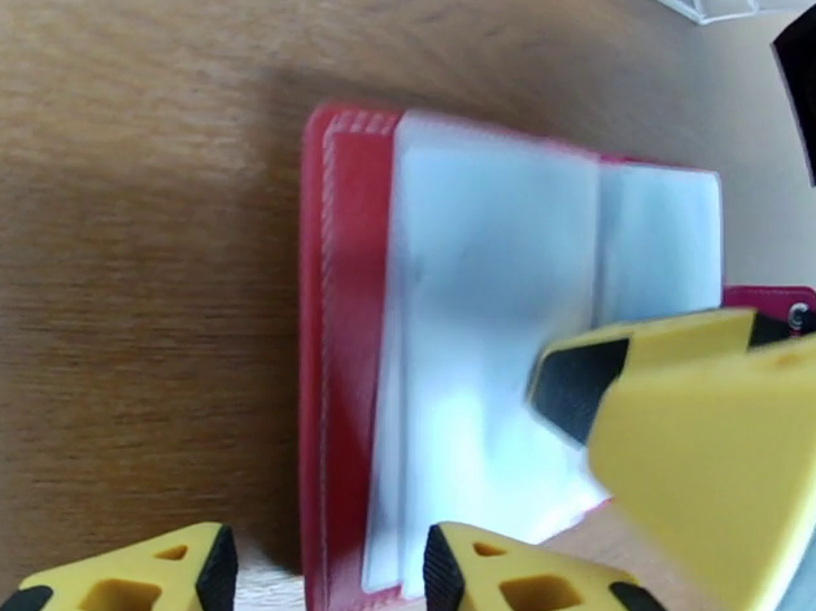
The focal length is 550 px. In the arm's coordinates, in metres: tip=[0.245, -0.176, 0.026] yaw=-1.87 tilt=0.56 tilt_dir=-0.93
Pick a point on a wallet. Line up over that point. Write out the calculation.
Wallet: at (352, 379)
Spot straight below the gripper: (337, 518)
Gap right in the picture ≈ 0.002 m
Gap up in the picture ≈ 0.029 m
Picture right, in the arm's axes = (cos(yaw), sin(yaw)) = (cos(-1.87), sin(-1.87)) = (-0.295, -0.956)
Picture up, in the arm's axes = (-sin(yaw), cos(yaw)) = (0.956, -0.295)
Move = gap right × picture right + gap up × picture up = 0.002 × (-0.295, -0.956) + 0.029 × (0.956, -0.295) = (0.027, -0.010) m
New position = tip + move = (0.245, -0.176) + (0.027, -0.010) = (0.272, -0.186) m
Distance to move = √(0.027² + (-0.010)²) = 0.029 m
Already lined up (within 0.02 m)? 0.029 ≥ 0.02, so no
